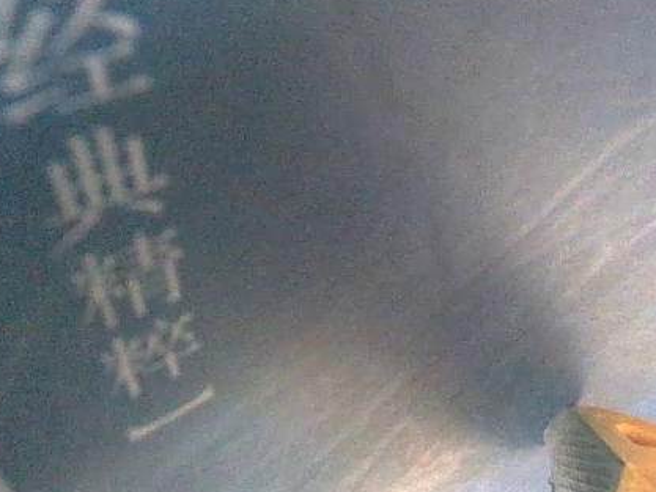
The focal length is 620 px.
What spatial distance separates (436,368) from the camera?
7.0 cm

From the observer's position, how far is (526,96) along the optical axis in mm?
47

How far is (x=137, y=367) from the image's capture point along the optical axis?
0.163 ft

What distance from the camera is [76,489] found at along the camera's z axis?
0.181ft

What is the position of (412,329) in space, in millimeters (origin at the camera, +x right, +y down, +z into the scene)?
(9, 8, 63)

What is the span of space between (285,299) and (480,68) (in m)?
0.024

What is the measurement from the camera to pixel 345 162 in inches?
1.75

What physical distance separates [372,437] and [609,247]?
0.035 meters

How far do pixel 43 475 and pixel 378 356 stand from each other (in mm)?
32

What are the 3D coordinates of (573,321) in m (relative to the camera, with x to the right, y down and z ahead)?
(0.030, 0.009, 0.076)

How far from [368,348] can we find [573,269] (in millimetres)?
25

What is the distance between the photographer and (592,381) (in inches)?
3.57

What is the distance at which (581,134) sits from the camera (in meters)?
0.053

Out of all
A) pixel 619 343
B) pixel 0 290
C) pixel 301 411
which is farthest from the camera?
pixel 619 343

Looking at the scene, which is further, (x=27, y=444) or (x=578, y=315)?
(x=578, y=315)

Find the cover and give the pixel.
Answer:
(243, 153)

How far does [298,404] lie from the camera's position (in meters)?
0.064

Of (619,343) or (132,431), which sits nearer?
(132,431)
